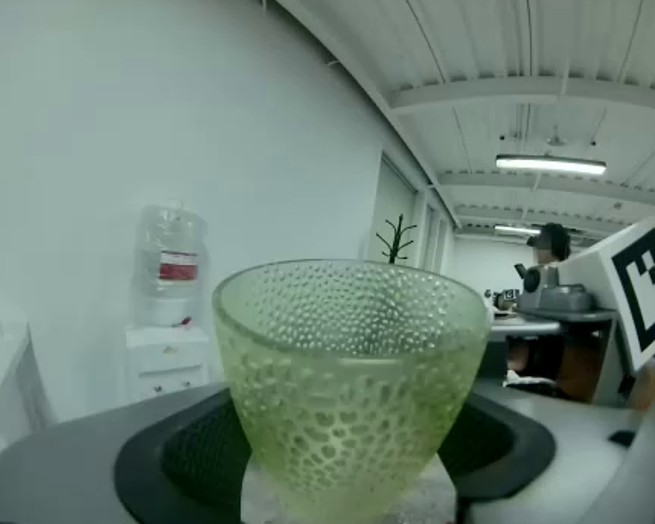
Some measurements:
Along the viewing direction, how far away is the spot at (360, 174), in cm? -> 195.8 cm
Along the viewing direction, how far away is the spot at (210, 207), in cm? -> 103.6 cm
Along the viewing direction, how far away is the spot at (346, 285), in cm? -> 11.5 cm
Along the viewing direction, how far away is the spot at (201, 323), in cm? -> 105.3 cm
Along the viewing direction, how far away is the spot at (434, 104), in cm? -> 162.3 cm
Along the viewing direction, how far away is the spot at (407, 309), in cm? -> 10.8 cm
